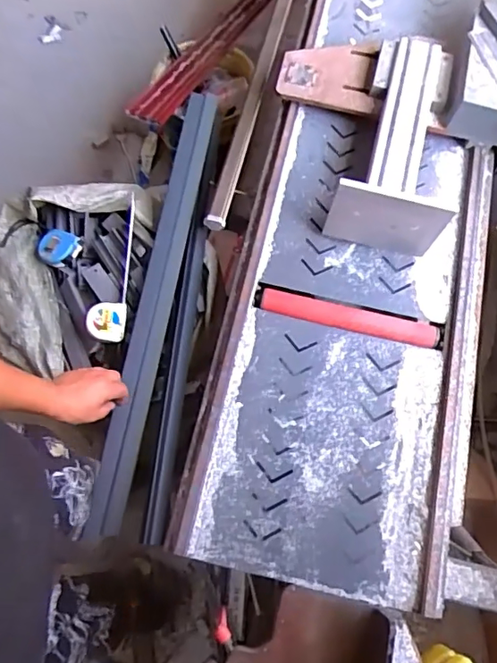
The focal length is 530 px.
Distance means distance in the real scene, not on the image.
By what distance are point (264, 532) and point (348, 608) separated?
15.6 centimetres

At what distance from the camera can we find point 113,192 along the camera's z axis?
3.369ft

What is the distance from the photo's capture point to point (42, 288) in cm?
97.0

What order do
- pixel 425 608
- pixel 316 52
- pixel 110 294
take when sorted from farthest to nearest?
pixel 316 52 → pixel 110 294 → pixel 425 608

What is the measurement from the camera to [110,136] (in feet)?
6.094

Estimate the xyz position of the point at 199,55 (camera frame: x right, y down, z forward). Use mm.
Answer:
(-136, -768, 1475)

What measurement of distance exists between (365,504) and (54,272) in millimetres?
671

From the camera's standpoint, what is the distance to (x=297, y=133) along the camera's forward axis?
1.012 meters

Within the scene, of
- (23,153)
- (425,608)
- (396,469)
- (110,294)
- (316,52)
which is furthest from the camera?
(23,153)

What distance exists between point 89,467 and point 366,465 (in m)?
0.416

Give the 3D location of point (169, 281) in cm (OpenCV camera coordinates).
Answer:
(-14.4, -9.0, 96.5)

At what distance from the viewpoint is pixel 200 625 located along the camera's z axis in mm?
1319

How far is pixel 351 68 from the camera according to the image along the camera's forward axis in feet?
3.499

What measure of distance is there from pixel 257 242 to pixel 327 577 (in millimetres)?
543

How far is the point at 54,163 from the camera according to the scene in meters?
1.880

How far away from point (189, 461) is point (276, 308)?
0.294 m

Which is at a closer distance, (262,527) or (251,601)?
(262,527)

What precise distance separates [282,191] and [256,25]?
4.273 feet

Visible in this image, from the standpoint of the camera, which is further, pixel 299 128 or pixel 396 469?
pixel 299 128

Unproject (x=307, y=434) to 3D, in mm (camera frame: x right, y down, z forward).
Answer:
(94, 165, 846)

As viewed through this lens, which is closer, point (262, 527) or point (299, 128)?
point (262, 527)

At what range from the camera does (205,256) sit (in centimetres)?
99.6

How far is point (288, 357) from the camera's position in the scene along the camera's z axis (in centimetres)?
88.4
